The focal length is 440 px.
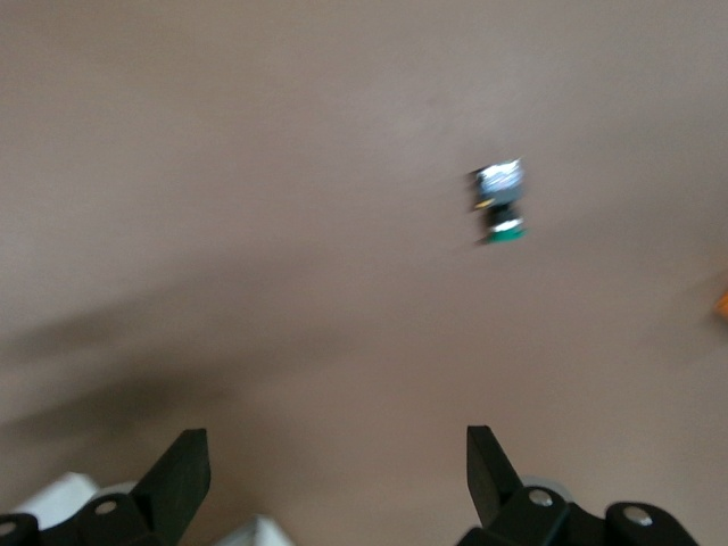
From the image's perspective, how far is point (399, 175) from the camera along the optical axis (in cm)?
45.3

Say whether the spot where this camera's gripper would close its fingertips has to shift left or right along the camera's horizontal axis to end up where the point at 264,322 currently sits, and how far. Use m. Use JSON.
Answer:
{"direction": "left", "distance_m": 0.097}

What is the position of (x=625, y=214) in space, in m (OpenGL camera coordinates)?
(0.287, 0.067, -0.485)

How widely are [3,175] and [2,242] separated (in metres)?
0.064

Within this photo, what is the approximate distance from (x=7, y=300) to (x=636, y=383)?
698 mm

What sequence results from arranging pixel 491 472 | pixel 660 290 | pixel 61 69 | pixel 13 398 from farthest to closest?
1. pixel 660 290
2. pixel 13 398
3. pixel 61 69
4. pixel 491 472

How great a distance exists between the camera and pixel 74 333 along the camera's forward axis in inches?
17.54

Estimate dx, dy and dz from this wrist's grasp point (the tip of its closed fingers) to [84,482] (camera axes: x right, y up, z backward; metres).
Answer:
(-0.202, -0.097, -0.165)

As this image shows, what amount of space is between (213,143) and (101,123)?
10.4cm

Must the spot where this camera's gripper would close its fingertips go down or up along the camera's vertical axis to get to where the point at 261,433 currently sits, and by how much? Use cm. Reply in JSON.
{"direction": "down", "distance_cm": 11.7}

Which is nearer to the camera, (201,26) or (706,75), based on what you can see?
(201,26)

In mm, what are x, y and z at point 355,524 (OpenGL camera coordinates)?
(-14, -298, -521)

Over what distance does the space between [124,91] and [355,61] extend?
0.723 ft

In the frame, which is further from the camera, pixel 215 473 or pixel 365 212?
pixel 215 473

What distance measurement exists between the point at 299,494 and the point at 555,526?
0.473m

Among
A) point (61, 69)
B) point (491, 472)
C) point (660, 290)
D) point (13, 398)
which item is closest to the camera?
point (491, 472)

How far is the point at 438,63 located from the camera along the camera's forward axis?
436 millimetres

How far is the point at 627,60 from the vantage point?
0.455m

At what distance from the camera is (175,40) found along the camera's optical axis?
16.04 inches

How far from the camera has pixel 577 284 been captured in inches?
19.50

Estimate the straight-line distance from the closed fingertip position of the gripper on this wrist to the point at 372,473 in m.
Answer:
0.389

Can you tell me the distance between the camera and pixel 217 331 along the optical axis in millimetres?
462

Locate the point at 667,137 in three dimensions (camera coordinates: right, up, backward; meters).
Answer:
(0.327, 0.150, -0.474)

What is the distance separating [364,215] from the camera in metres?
0.456

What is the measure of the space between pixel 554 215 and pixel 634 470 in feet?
1.142

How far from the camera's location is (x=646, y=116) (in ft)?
1.535
